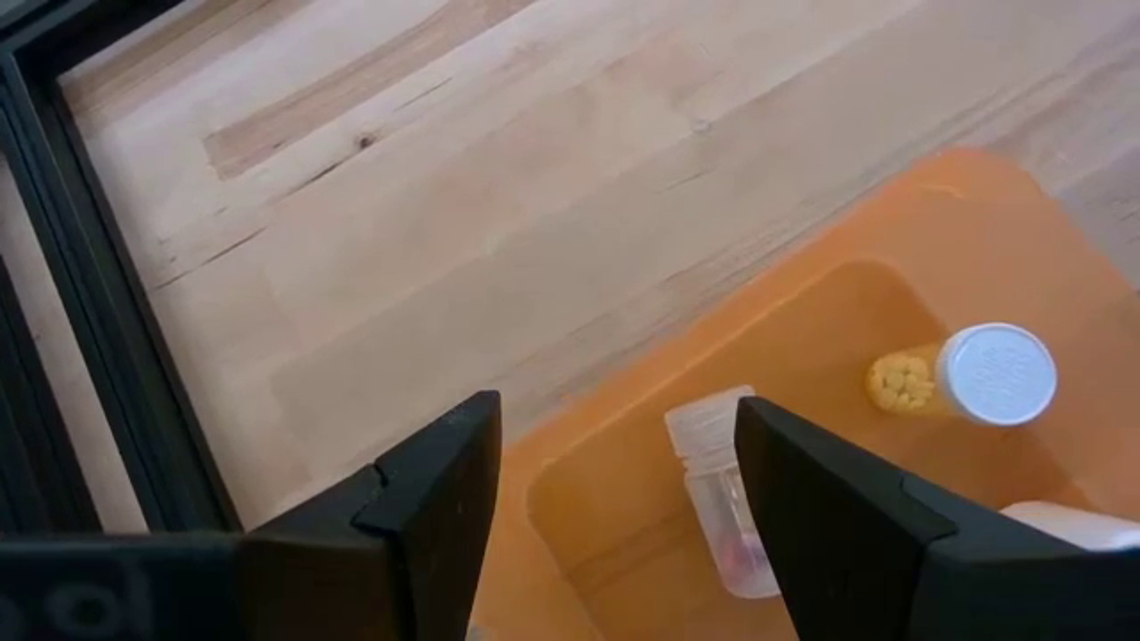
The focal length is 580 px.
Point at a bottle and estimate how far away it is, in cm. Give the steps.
Location: (699, 421)
Opposite edges: (708, 398), (733, 594)
Span in the image = sqrt((733 - 708)**2 + (594 - 398)**2) = 198 px
Real span ~ 6.3 cm
Depth = focal length * real span / span in the image = 580 * 6.3 / 198 = 18.5 cm
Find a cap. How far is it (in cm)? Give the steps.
Location: (994, 362)
Opposite edges: (937, 374), (1057, 374)
Span in the image = 1057 - 937 = 120 px
Real span ~ 2.9 cm
Depth = focal length * real span / span in the image = 580 * 2.9 / 120 = 14.0 cm
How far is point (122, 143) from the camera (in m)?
0.256
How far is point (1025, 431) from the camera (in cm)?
20.2
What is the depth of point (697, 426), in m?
0.191
